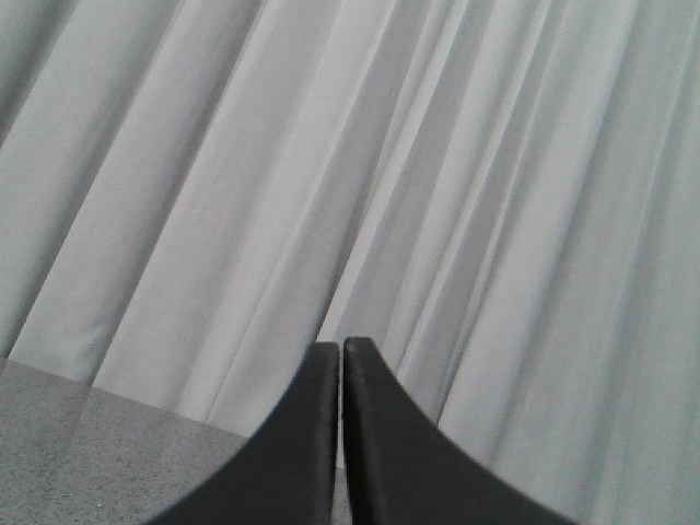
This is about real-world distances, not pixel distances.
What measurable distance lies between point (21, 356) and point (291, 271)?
1.282 feet

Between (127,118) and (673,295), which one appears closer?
(127,118)

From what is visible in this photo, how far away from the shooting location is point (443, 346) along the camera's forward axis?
2.824 ft

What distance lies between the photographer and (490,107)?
0.888m

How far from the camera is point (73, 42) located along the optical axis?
785mm

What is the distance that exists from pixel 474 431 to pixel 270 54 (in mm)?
662

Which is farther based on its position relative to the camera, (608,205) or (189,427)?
(608,205)

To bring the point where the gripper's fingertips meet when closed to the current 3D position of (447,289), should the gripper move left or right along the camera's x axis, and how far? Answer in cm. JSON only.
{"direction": "right", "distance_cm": 17.7}

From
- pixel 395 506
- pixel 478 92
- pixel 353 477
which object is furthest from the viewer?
pixel 478 92

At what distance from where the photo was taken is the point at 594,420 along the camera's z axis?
0.886 m

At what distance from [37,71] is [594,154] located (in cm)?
86.9

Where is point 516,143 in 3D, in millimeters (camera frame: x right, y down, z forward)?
(298, -158, 898)

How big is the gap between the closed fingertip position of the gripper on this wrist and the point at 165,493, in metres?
0.526

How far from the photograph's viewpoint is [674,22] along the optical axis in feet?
2.904

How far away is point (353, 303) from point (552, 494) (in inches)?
17.43

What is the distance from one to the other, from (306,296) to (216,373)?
0.572 feet

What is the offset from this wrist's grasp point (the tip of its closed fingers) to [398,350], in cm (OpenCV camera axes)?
(10.0, 14.3, 73.5)

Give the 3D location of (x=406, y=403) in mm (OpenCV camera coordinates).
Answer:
(12, 27, 90)

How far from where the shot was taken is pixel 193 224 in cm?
80.6

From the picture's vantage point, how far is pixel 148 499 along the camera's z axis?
539 mm

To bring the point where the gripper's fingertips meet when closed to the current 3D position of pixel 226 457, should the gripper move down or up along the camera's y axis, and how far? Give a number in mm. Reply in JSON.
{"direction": "down", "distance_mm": 251}

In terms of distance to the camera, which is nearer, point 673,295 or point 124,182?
point 124,182

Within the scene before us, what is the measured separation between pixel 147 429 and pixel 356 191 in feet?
1.474

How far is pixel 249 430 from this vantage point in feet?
2.661

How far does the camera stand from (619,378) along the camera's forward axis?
0.897 meters

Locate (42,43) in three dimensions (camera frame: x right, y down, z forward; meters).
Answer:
(-0.424, -0.286, 0.801)

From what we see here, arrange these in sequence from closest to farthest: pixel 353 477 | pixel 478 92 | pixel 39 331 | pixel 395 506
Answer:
pixel 395 506, pixel 353 477, pixel 39 331, pixel 478 92
